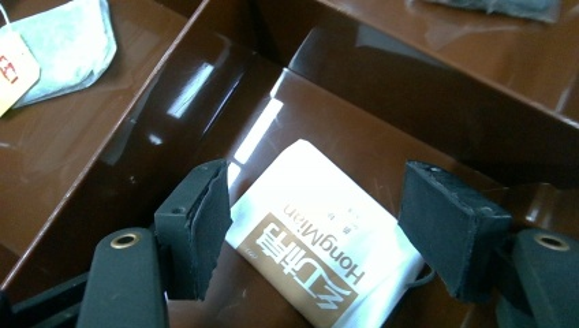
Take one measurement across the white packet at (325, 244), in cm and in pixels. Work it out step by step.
Actual span: about 6.6 cm
Edge pixels: (257, 181), (392, 307)
Span in the image = sqrt((392 - 257)^2 + (307 - 181)^2) = 185 px
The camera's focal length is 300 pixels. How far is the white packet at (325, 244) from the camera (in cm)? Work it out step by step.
Distance = focal length * actual span / span in the image = 300 * 6.6 / 185 = 10.7 cm
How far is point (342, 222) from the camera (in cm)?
11.0
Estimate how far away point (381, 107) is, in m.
0.113
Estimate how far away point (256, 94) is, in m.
0.126
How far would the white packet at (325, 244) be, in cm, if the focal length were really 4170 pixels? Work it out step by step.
Distance = focal length * actual span / span in the image = 4170 * 6.6 / 185 = 148.8 cm
